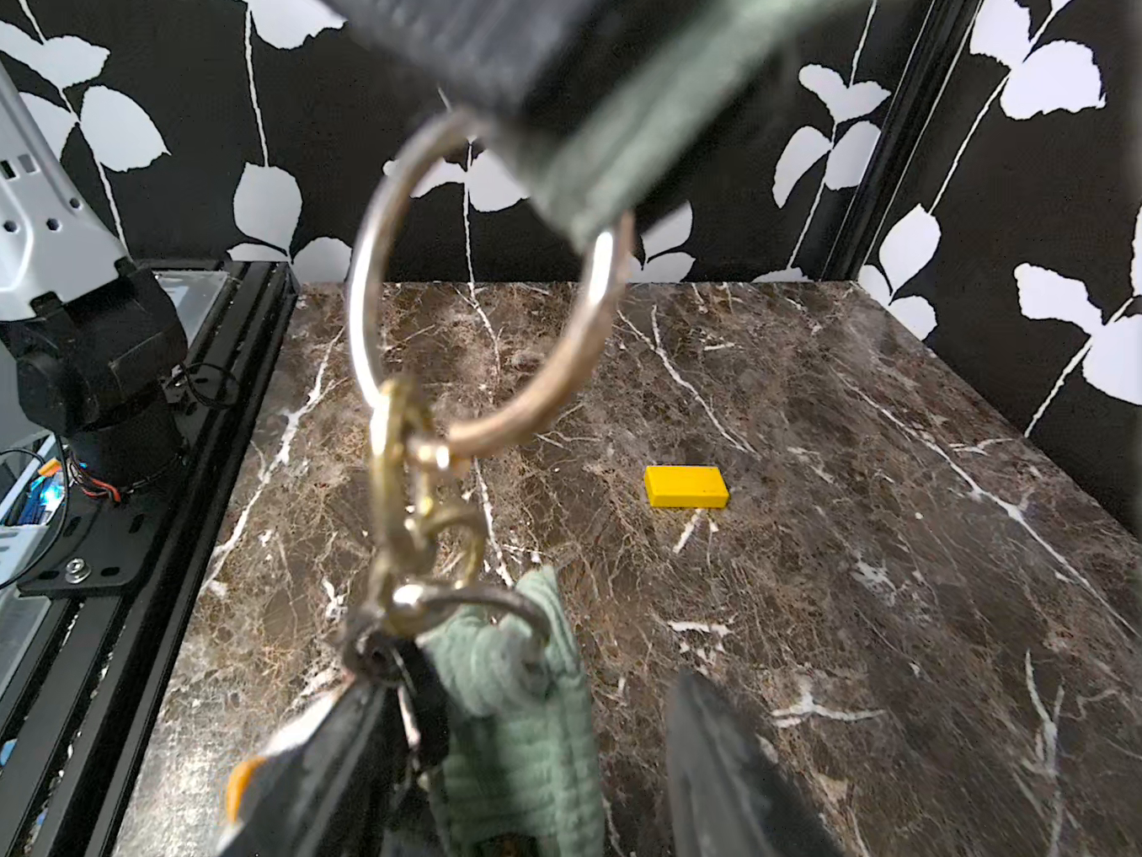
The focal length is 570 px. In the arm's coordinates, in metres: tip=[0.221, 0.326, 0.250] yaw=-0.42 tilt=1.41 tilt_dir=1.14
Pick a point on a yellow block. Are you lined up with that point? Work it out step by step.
Yellow block: pixel (679, 485)
Where the gripper would land if it went straight down: (526, 695)
Gap right in the picture ~ 0.138 m
Gap up in the picture ~ 0.260 m
Picture right, in the arm's axes = (cos(yaw), sin(yaw)) = (cos(-0.42), sin(-0.42)) = (0.913, -0.408)
Picture up, in the arm's axes = (-sin(yaw), cos(yaw)) = (0.408, 0.913)
Move = gap right * picture right + gap up * picture up = 0.138 * (0.913, -0.408) + 0.260 * (0.408, 0.913) = (0.232, 0.181) m
Goal = tip + move = (0.221, 0.326) + (0.232, 0.181) = (0.453, 0.507) m
Length of the move = sqrt(0.232**2 + 0.181**2) = 0.294 m
Lined up (within 0.02 m)? 0.294 >= 0.02, so no
